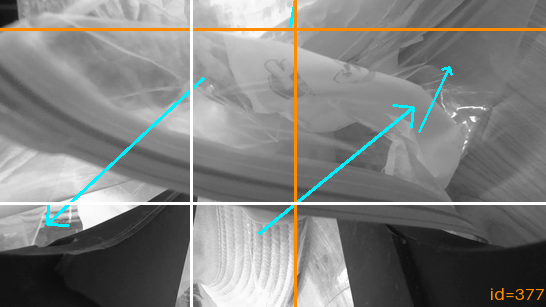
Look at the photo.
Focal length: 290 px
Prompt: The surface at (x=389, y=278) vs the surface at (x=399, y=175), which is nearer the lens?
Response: the surface at (x=389, y=278)

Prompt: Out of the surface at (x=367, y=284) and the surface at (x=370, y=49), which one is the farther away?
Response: the surface at (x=370, y=49)

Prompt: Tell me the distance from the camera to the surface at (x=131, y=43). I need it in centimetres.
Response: 14.0 cm

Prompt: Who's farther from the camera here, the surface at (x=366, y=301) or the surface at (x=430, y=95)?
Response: the surface at (x=430, y=95)

